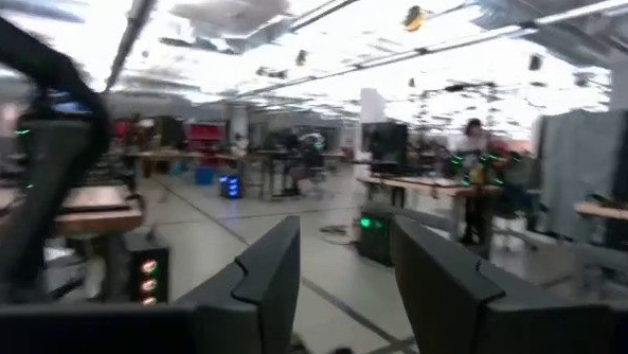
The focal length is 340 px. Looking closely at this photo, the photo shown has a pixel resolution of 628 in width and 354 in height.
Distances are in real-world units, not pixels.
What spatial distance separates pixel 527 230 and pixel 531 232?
0.197ft

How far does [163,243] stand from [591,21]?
16.672ft

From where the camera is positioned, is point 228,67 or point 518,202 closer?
point 518,202

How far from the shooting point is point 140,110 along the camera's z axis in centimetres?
516.6

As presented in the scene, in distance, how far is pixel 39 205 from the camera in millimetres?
405

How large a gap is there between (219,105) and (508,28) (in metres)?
4.215

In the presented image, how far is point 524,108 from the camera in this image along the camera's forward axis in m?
4.719

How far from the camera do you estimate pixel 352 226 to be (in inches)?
183.60

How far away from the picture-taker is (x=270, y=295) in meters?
0.063

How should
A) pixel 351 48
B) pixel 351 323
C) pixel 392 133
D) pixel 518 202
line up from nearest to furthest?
pixel 351 323 → pixel 518 202 → pixel 392 133 → pixel 351 48

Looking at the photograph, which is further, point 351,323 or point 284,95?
point 284,95

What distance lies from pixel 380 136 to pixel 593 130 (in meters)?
2.355

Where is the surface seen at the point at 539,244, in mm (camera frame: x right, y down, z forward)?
(2692, 802, 4057)

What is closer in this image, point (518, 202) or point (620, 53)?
point (518, 202)

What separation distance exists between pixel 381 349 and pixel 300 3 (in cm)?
404.9

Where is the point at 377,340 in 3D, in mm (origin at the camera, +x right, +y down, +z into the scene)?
(391, 1006, 2117)

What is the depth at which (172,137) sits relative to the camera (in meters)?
5.382

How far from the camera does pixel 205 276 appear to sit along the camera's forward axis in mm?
2913

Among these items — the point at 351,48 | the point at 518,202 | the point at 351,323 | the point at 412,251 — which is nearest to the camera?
the point at 412,251

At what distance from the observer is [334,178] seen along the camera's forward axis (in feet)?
19.145

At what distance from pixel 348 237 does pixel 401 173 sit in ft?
3.285

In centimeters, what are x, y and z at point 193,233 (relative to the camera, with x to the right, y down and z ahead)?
(-142.4, 66.7, 407.3)

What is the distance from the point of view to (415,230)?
0.300 ft
